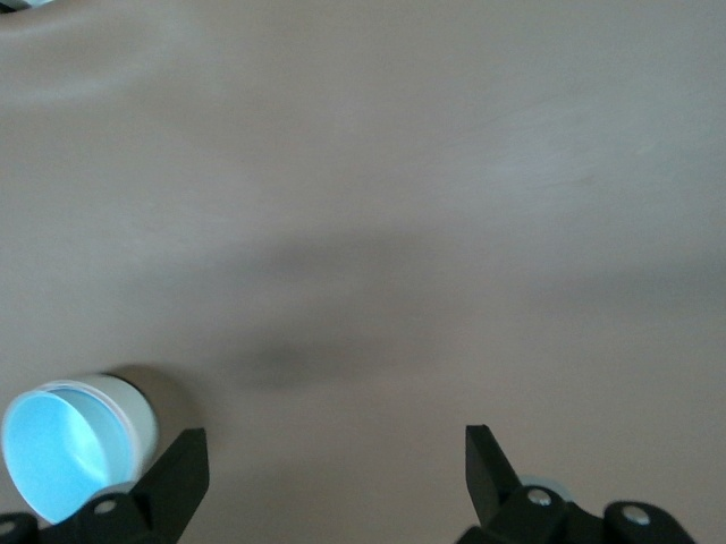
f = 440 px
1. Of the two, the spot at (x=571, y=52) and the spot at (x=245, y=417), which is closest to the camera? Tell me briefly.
The spot at (x=571, y=52).
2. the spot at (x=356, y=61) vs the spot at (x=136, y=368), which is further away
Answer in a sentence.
I'd go with the spot at (x=136, y=368).
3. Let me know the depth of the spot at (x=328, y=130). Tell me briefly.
Around 36.6 cm.
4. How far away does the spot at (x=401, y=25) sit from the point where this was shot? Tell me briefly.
34.5 cm from the camera.
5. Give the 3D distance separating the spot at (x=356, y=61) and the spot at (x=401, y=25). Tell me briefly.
About 4.4 cm apart.
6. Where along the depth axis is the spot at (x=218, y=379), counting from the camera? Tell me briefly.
Looks like 41.4 cm.
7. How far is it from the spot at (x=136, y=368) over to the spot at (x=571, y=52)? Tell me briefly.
Around 47.0 cm.
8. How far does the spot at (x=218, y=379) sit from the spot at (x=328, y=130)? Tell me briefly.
Straight line: 24.9 cm.
